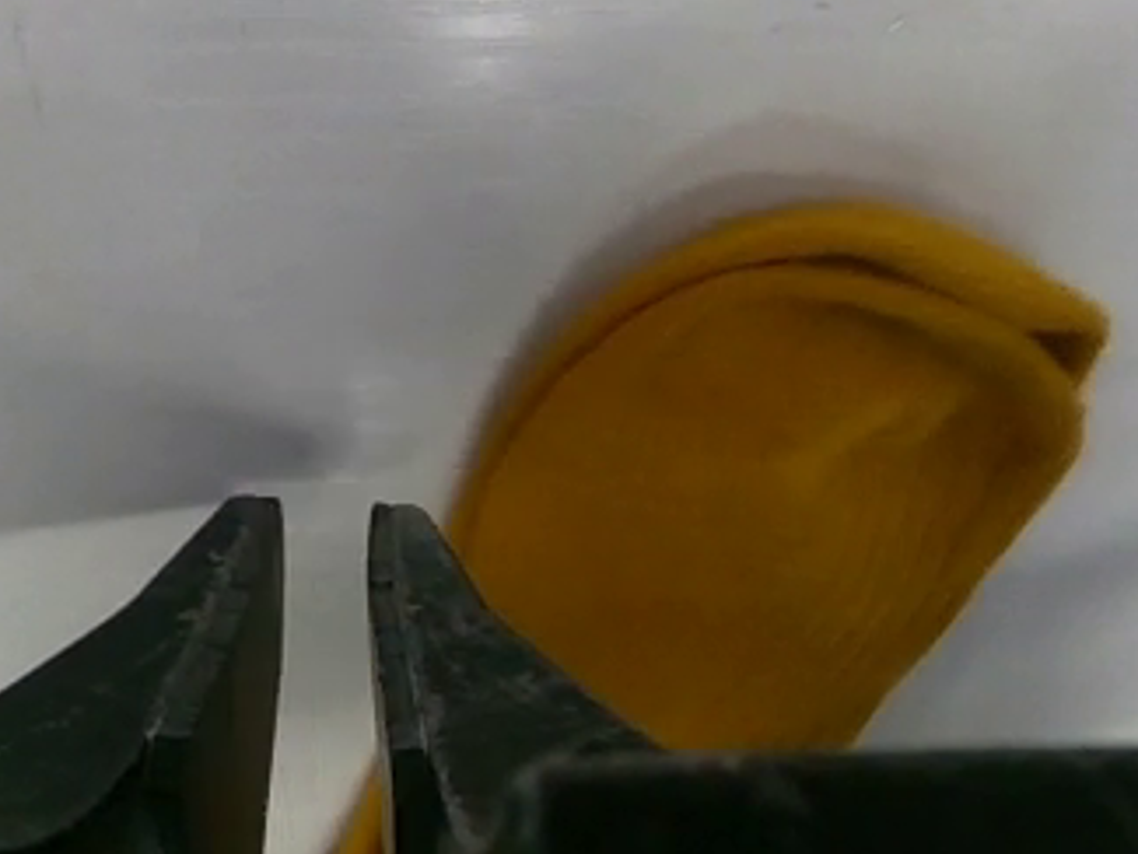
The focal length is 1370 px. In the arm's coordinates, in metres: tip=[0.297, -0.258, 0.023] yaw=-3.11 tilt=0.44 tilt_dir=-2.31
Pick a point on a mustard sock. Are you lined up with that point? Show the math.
Mustard sock: at (761, 470)
Spot straight below the gripper: (299, 474)
Error right in the image ≈ 0.057 m
Error up in the image ≈ -0.008 m
Image right, in the arm's axes = (cos(yaw), sin(yaw)) = (cos(-3.11), sin(-3.11)) = (-1.000, -0.032)
Image up, in the arm's axes = (-sin(yaw), cos(yaw)) = (0.032, -1.000)
Move = error right · image right + error up · image up = 0.057 · (-1.000, -0.032) + (-0.008) · (0.032, -1.000) = (-0.057, 0.006) m
Target = tip + move = (0.297, -0.258) + (-0.057, 0.006) = (0.240, -0.252) m
Distance to move = √((-0.057)² + 0.006²) = 0.057 m
Lined up (within 0.02 m)? 0.057 ≥ 0.02, so no
